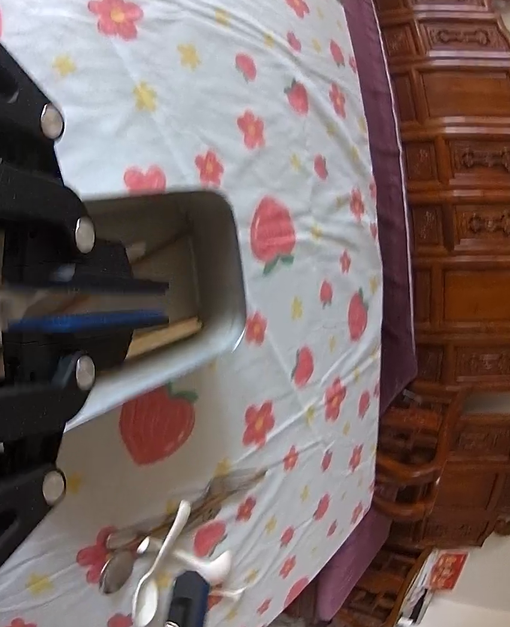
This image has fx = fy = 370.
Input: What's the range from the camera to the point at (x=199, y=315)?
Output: 31.7 cm
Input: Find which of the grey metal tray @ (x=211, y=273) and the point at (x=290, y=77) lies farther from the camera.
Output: the point at (x=290, y=77)
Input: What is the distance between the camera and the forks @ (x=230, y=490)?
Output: 37.1 cm
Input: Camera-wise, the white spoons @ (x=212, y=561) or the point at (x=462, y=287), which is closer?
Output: the white spoons @ (x=212, y=561)
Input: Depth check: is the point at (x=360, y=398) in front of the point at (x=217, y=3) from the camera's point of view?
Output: nope
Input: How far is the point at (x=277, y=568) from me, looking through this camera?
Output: 46.8 cm
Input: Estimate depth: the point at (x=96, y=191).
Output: 23.7 cm
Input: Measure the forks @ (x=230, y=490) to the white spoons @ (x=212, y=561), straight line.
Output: 8.7 cm
